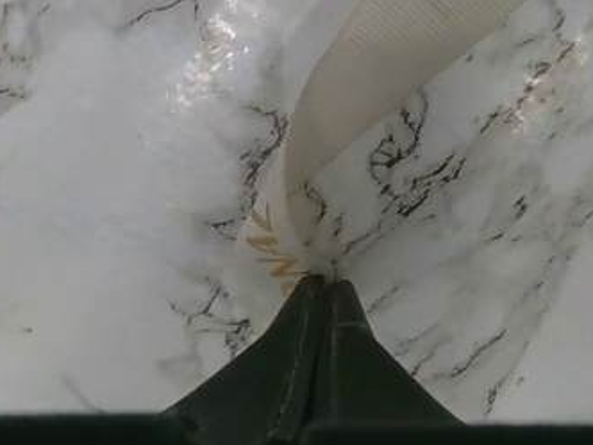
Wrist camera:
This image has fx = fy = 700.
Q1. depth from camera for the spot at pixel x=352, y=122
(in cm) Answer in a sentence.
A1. I'd say 13.6 cm.

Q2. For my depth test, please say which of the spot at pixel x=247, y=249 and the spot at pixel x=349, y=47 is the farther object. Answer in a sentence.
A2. My answer is the spot at pixel x=247, y=249.

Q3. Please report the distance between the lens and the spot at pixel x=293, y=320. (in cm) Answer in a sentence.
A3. The spot at pixel x=293, y=320 sits about 11.8 cm away.

